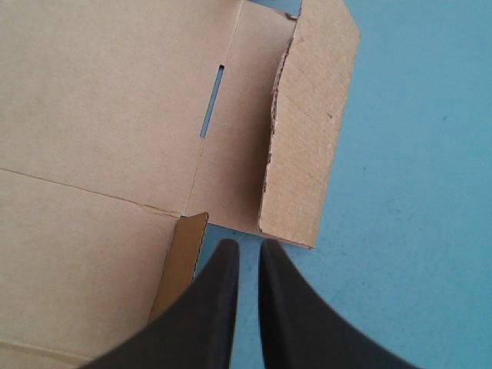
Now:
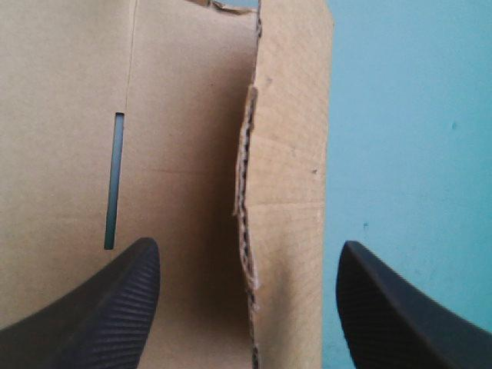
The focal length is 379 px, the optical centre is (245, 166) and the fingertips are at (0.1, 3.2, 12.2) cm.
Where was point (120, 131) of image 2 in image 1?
[220, 75]
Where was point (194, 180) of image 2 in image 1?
[255, 110]
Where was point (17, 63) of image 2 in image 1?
[175, 31]
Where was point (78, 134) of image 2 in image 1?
[198, 72]
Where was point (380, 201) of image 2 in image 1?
[379, 156]
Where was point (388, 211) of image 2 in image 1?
[384, 164]
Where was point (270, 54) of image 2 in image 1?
[304, 26]
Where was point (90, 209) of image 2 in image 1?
[196, 112]
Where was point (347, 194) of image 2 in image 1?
[354, 145]
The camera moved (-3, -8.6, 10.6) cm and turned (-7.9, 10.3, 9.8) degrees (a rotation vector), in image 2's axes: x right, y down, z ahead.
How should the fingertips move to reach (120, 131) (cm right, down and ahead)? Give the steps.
In image 1: (220, 75)
Lens distortion: small
Corrected for the turn = (220, 75) rotated by (7.9, -10.3, -9.8) degrees = (126, 26)
Shift in y = 26 - 131 = -105 px
Pixels from centre = 26 - 166 = -140 px
Depth = (focal length * move down - pixels from centre * move ahead) / shift = (379 * (-8.6) - (-140) * 10.6) / (-105) = (-3259.4 - (-1484)) / (-105) = -1775.4 / (-105) = 16.9 cm
Right of the camera = (x - centre x) * depth / focal length = (120 - 245) * 16.9 / 379 = -5.6 cm
Down from the camera = (y - centre y) * depth / focal length = (131 - 166) * 16.9 / 379 = -1.6 cm
Offset = (right, down, depth) - fingertips = (-5.6, -1.6, 16.9) - (0.1, 3.2, 12.2) = (-5.7, -4.8, 4.7) cm
Between the fingers? no
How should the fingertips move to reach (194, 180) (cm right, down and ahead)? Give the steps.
In image 1: (255, 110)
Lens distortion: small
Corrected for the turn = (255, 110) rotated by (7.9, -10.3, -9.8) degrees = (171, 59)
Shift in y = 59 - 180 = -121 px
Pixels from centre = 59 - 166 = -107 px
Depth = (focal length * move down - pixels from centre * move ahead) / shift = (379 * (-8.6) - (-107) * 10.6) / (-121) = (-3259.4 - (-1134.2)) / (-121) = -2125.2 / (-121) = 17.6 cm
Right of the camera = (x - centre x) * depth / focal length = (194 - 245) * 17.6 / 379 = -2.4 cm
Down from the camera = (y - centre y) * depth / focal length = (180 - 166) * 17.6 / 379 = 0.7 cm
Offset = (right, down, depth) - fingertips = (-2.4, 0.7, 17.6) - (0.1, 3.2, 12.2) = (-2.5, -2.5, 5.4) cm
Between the fingers? no
